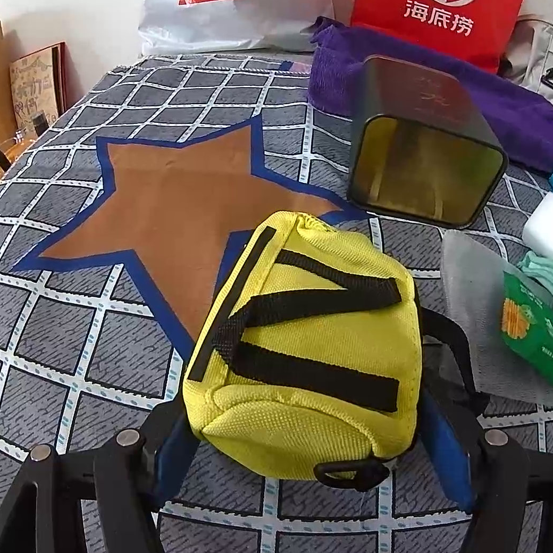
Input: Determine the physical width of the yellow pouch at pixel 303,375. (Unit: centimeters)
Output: 7.3 centimeters.
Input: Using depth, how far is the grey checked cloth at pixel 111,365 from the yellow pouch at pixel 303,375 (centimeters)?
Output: 8.4 centimeters.
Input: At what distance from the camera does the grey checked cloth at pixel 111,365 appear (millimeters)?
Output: 115 millimeters.
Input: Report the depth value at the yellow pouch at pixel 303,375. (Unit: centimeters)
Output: 9.2 centimeters.
